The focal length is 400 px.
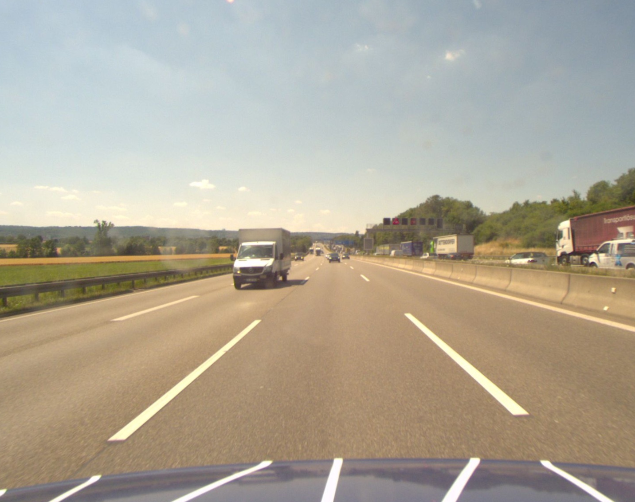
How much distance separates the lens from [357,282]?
852 inches

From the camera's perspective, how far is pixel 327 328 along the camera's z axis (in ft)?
29.3

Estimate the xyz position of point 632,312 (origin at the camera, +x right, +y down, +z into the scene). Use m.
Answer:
(6.30, 1.23, 7.69)

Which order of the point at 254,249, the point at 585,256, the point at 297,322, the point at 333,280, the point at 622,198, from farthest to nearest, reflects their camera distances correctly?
the point at 622,198 → the point at 585,256 → the point at 333,280 → the point at 254,249 → the point at 297,322

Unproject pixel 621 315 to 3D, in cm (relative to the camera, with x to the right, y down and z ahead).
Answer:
(622, 132, 790)

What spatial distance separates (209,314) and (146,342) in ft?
11.3

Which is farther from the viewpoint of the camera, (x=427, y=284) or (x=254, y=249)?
(x=254, y=249)

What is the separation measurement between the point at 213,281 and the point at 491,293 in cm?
1793

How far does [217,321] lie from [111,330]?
2.43 meters

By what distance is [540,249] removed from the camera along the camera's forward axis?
2251 inches

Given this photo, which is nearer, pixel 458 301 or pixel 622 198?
pixel 458 301

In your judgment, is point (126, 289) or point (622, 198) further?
point (622, 198)

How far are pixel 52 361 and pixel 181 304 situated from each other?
7.40 metres

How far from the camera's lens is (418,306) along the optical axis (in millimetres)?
11669

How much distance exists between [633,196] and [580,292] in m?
61.0

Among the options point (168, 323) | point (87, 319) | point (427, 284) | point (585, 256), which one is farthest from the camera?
point (585, 256)

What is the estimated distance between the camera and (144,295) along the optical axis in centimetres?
1875

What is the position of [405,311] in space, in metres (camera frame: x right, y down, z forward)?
(2.42, 1.65, 10.83)

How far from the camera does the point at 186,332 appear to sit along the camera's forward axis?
30.1ft

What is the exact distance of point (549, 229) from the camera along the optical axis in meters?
64.5

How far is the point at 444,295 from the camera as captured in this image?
14.3m

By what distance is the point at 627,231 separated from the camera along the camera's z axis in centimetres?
2464

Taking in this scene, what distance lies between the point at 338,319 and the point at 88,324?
21.7 ft
